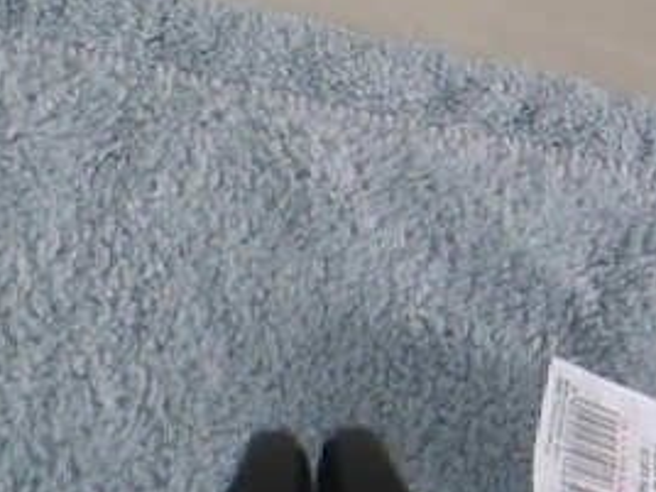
Input: What is the depth value of the spot at pixel (419, 434)?
Output: 225mm
Input: How far off is the label near (622, 471) from whoever took this picture?
Output: 220mm
Input: If I'm looking through this camera, how far away is the spot at pixel (172, 172)?
Output: 232mm
